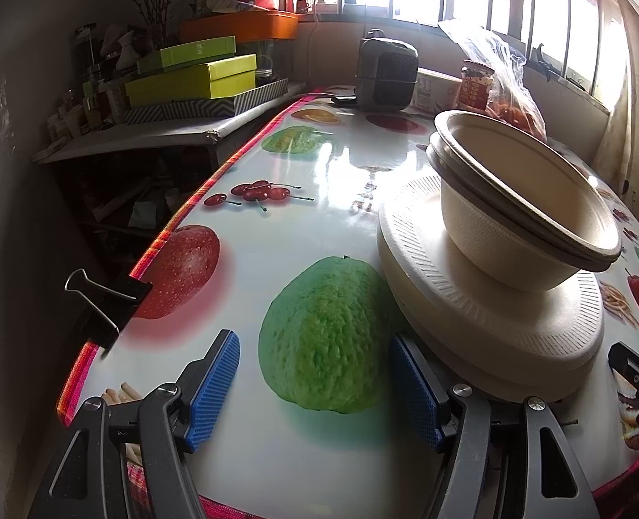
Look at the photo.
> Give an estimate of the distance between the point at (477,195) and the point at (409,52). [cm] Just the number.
40.7
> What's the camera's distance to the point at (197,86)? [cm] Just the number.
37.5
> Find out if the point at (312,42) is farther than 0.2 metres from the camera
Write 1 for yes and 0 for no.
1
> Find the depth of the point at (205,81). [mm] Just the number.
366
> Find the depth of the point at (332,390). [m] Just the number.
0.108
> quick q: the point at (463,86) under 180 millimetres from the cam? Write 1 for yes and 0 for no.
0
